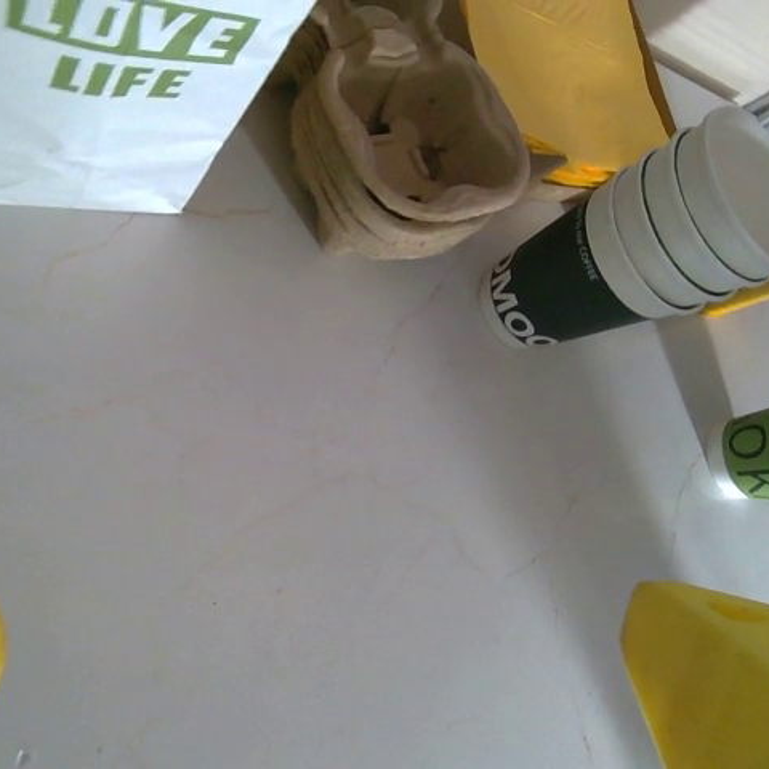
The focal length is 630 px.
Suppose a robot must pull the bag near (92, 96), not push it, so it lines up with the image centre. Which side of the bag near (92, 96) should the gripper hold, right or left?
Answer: right
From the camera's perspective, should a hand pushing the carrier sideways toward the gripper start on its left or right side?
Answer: right
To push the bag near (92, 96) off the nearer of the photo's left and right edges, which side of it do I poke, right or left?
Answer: right
